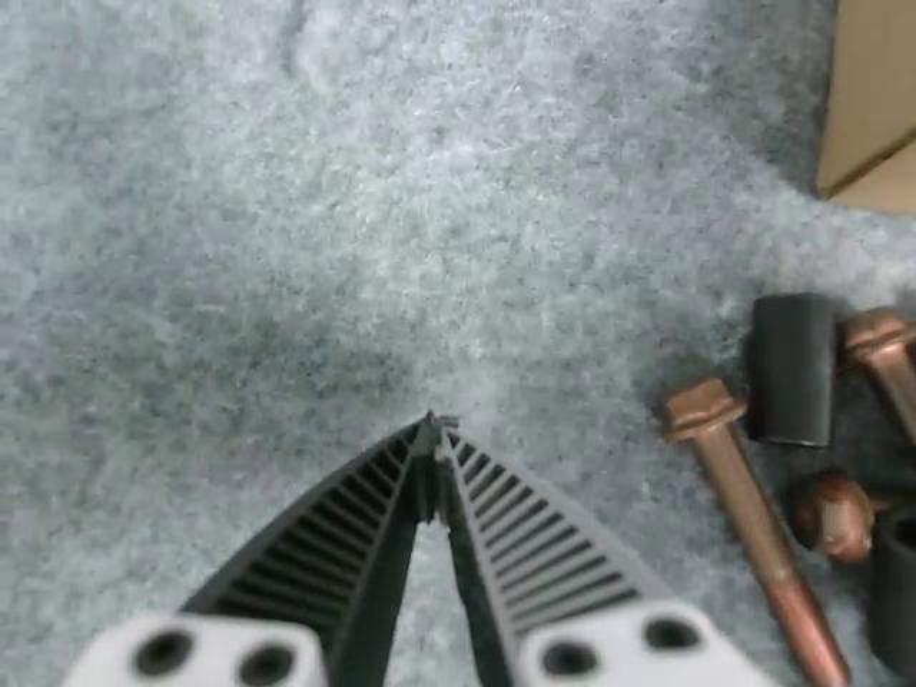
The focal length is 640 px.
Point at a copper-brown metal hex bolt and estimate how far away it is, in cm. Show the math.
Location: (835, 511)
Opposite edges: (834, 559), (859, 484)
Size in pixels = √((859 − 834)² + (559 − 484)²) = 79 px
True size ≈ 1.8 cm
Depth = focal length × true size / size in pixels = 640 × 1.8 / 79 = 14.6 cm
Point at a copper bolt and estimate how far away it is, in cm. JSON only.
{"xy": [704, 411], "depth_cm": 14.5}
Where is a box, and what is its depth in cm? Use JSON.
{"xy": [866, 171], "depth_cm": 14.7}
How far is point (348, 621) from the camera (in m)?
0.081
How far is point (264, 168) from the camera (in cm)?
17.0
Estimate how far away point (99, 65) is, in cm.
17.7
